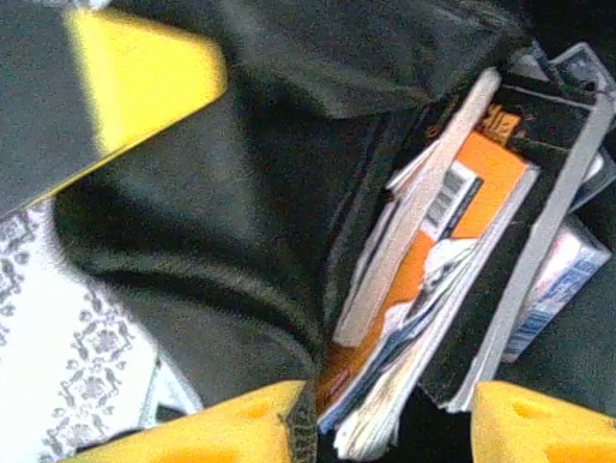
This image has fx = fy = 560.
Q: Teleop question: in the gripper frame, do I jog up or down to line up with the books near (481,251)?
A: down
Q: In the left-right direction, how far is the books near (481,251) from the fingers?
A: 39 mm to the right
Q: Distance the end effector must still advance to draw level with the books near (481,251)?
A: 133 mm
